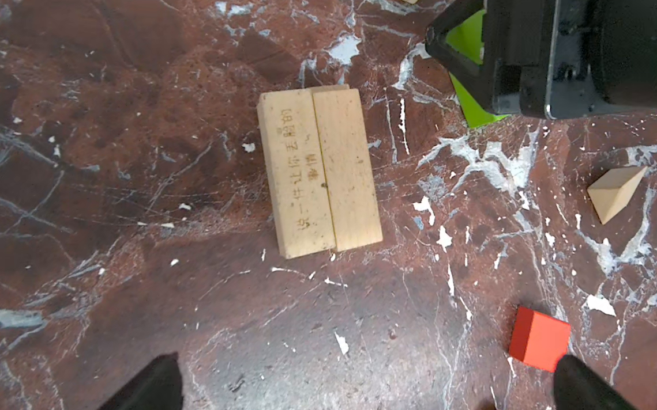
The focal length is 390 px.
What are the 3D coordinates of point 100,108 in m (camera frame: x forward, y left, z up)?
(0.199, 0.110, 0.045)

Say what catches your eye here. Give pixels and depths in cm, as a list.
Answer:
- red cube (539,346): 23.7 cm
- tan wedge (614,188): 24.4 cm

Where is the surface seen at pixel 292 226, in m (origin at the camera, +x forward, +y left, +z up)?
(0.190, 0.016, -0.009)

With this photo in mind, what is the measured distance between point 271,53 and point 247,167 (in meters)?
0.061

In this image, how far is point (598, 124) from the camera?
267 millimetres

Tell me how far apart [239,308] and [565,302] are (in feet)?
0.703

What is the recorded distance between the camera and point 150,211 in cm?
20.5

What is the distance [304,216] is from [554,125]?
0.194m

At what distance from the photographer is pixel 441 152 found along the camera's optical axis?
0.239 meters

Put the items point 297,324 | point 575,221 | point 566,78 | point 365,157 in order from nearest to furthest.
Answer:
point 566,78 < point 365,157 < point 297,324 < point 575,221

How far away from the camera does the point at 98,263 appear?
0.200m

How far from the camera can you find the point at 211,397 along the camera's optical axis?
21.2cm

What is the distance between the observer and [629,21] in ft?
0.409

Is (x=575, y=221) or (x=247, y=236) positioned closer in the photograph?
(x=247, y=236)

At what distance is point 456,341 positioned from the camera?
0.241 meters

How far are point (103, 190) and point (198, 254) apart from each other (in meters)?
0.052

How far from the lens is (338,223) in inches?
7.68

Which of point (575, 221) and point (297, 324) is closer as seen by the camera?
point (297, 324)
